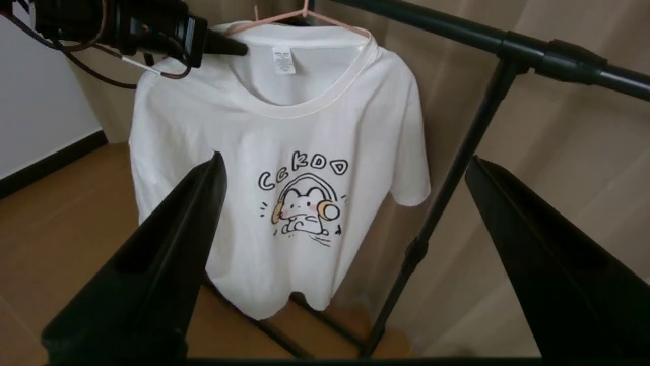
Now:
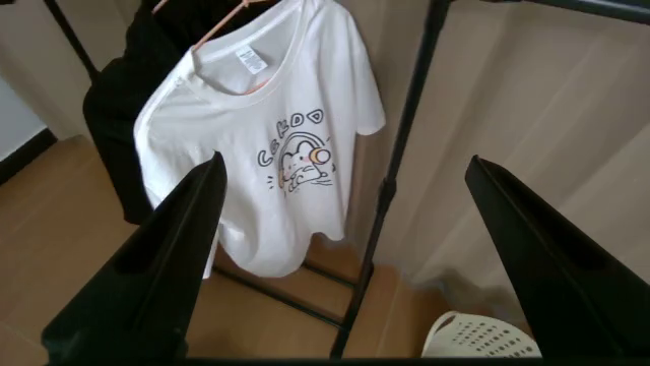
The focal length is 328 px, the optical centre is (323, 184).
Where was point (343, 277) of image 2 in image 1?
[352, 334]
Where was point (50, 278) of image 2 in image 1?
[65, 271]
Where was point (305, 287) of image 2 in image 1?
[309, 335]
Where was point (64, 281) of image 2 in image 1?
[77, 277]
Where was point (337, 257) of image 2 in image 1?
[348, 311]
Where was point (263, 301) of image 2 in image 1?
[263, 342]
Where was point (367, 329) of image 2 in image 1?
out of view
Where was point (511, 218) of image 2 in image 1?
on the gripper
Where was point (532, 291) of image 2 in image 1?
on the gripper
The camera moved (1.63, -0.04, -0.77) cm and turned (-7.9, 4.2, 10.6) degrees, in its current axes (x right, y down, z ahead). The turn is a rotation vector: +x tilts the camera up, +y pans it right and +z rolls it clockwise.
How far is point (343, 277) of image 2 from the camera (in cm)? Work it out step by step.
Same point in image 1: (352, 334)
Lens distortion: small
Without the rotation = (352, 334) rotated by (7.9, -4.2, -10.6) degrees = (349, 277)
Parallax in x = 349 - 343 = 6 px, too small to triangulate
Depth ≈ 127.6 cm
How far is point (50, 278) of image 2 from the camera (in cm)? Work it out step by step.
Same point in image 1: (65, 271)
Lens distortion: small
Without the rotation = (65, 271) rotated by (7.9, -4.2, -10.6) degrees = (52, 277)
Parallax in x = 52 - 50 = 2 px, too small to triangulate
Depth ≈ 122.3 cm
